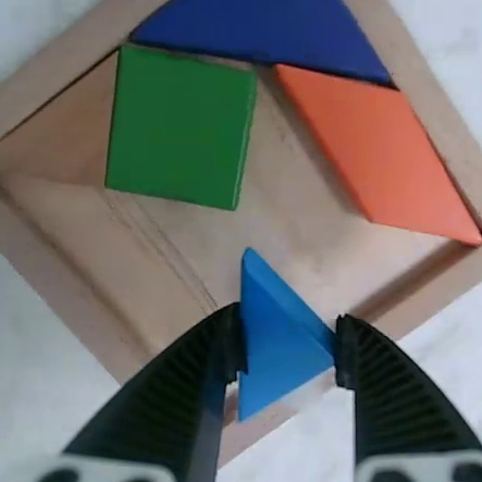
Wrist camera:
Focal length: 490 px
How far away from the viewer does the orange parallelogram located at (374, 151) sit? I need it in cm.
13.1
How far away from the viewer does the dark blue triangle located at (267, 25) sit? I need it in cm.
12.0
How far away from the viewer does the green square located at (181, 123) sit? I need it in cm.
12.1
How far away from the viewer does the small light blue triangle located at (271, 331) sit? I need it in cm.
12.2
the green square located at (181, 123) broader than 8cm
no
